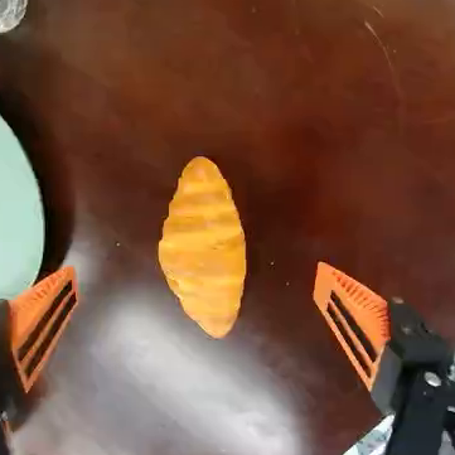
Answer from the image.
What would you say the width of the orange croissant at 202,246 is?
0.062m
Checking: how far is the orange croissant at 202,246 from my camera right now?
0.207m
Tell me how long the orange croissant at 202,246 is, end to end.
0.130m
